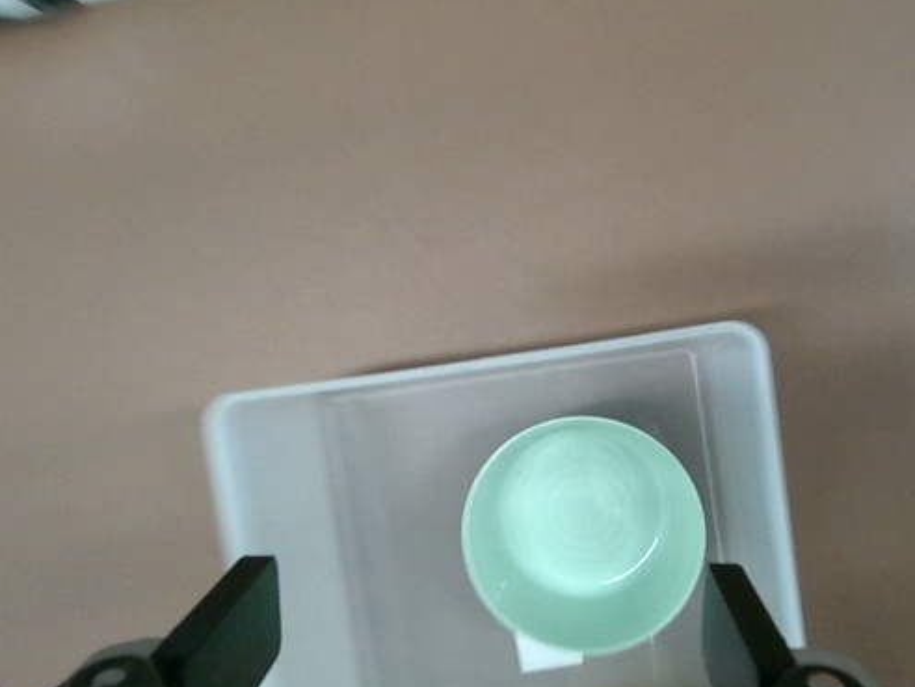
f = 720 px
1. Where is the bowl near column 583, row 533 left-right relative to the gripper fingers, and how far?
0.034 m to the right.
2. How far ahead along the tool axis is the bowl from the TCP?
Roughly 0.231 m.
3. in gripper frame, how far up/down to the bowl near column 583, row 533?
0.071 m down.
